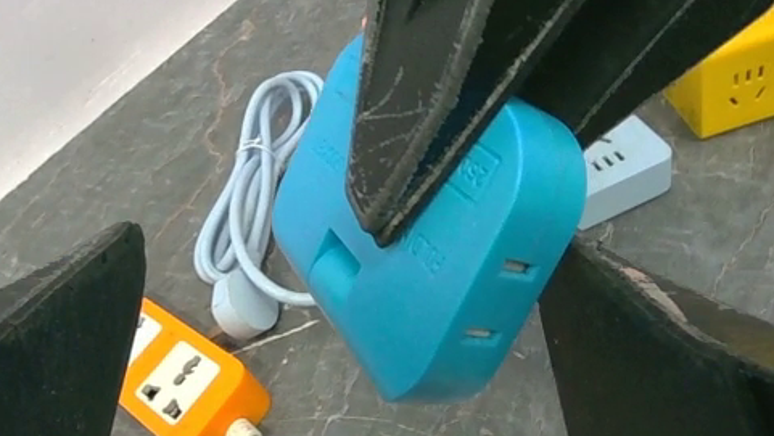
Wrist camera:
Operator: Seen from the wrist camera, is moving the blue plug toward the white power strip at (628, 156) a move to the right or to the left?
(A) left
(B) right
Robot: B
Operator: Horizontally in the photo, is the path from the yellow cube at (750, 82) to the white power strip to the right or to the left?
(A) left
(B) right
Robot: A
Operator: From the camera's viewpoint, does the blue plug sit closer or farther than the yellow cube at (750, 82)?
(A) farther
(B) closer
Robot: B
Operator: depth check: moving the white power strip to the blue plug, does it go closer to the camera or farther from it?
(A) farther
(B) closer
Robot: B
Operator: To head to the blue plug, should the white power strip move down or up in the image?
(A) up
(B) down
Robot: B
Operator: On the screen, to get to the yellow cube at (750, 82), which vertical direction does the white power strip need to take?
(A) down
(B) up
Robot: B
